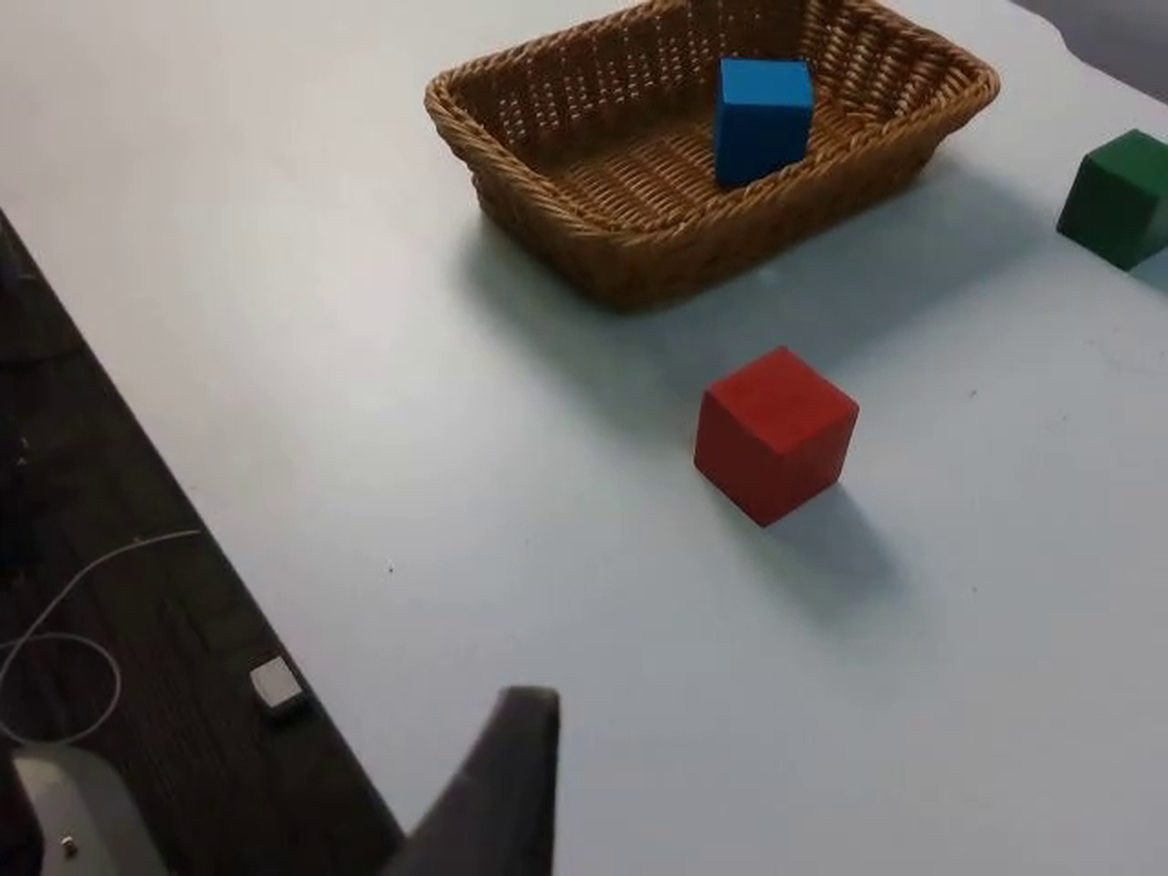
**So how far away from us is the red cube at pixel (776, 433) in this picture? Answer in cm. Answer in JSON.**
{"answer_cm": 46.6}

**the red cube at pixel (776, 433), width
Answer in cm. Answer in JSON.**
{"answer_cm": 7.2}

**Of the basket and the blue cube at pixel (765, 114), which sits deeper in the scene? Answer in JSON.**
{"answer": "blue cube"}

